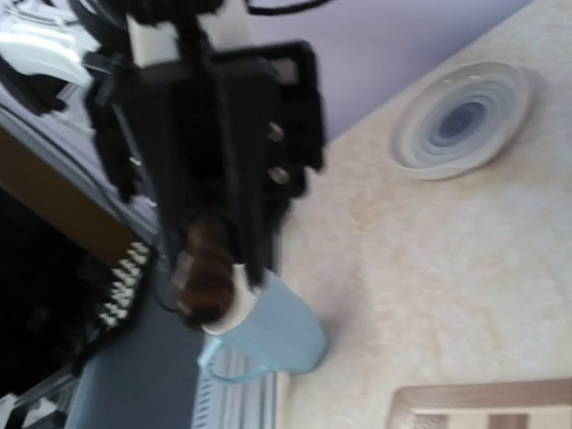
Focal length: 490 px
The distance from the camera to the point at 555,23 is 56.6 centimeters.
In this image, the depth of the point at 357,294 is roughly 51.3 centimeters.
Relative to the camera, the point at 414,246 sits at a depth of 49.9 centimeters.
The distance of the point at 145,322 from the point at 386,169 is about 49.8 centimeters.
The point at 145,322 is more remote from the camera than the point at 553,179 by 41.2 centimeters.
The estimated depth of the point at 386,169 from the camera is 62.7 centimeters.
